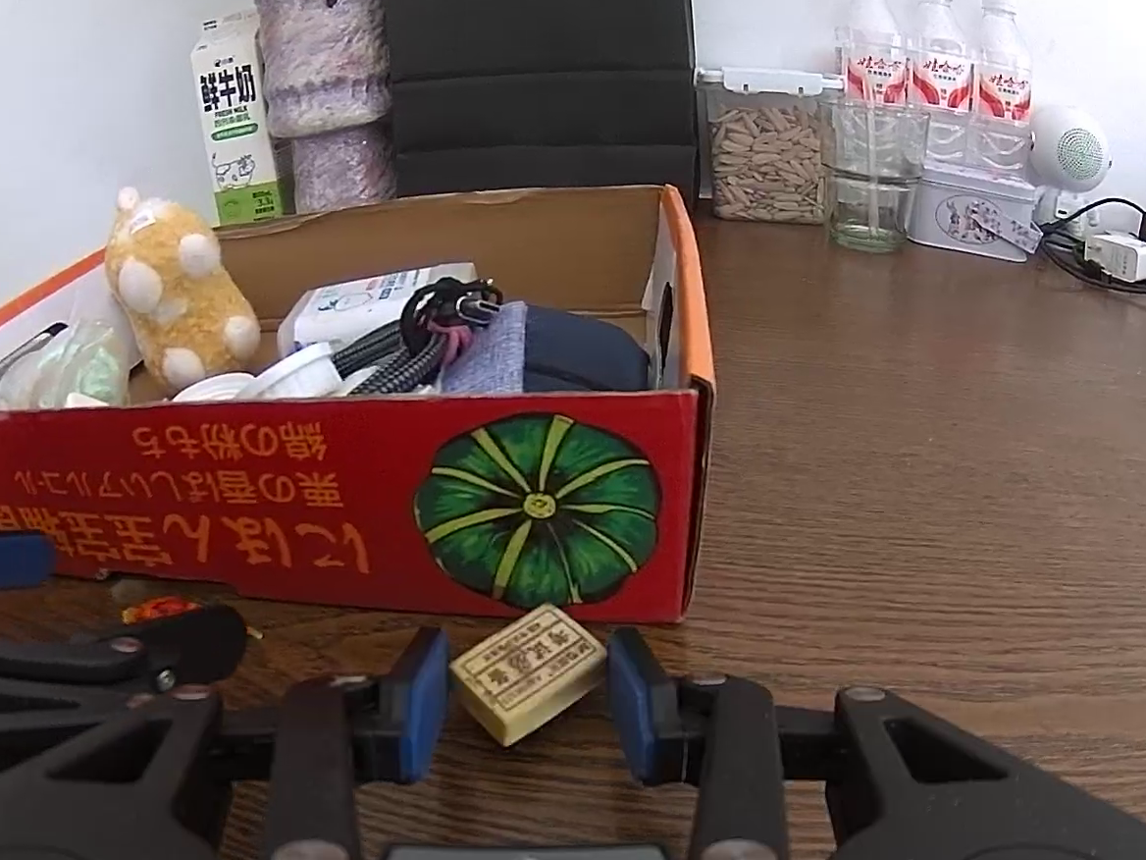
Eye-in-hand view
If the arm drove the camera straight at either of the yellow plush or the small paper-labelled block @ (x=518, y=678) at the same speed, which would leave more time to stop before impact?
Answer: the yellow plush
Scanning the photo from the right edge inward, does the yellow plush show up earlier than the small paper-labelled block @ (x=518, y=678)?
Answer: no
Sorting items by how far they are from the camera, closest first, does the small paper-labelled block @ (x=518, y=678) come after the yellow plush?
Answer: no
Would recording the width of the small paper-labelled block @ (x=518, y=678) in place of the width of the yellow plush overestimate or underestimate the true width of the yellow plush?
Answer: underestimate
Scanned at equal distance, which of the yellow plush or the small paper-labelled block @ (x=518, y=678) would fill fewer pixels of a time-of-flight sensor's image?
Answer: the small paper-labelled block
Between the yellow plush and the small paper-labelled block @ (x=518, y=678), which would min() with key set to pixel x return, the small paper-labelled block @ (x=518, y=678) or the yellow plush?
Answer: the yellow plush
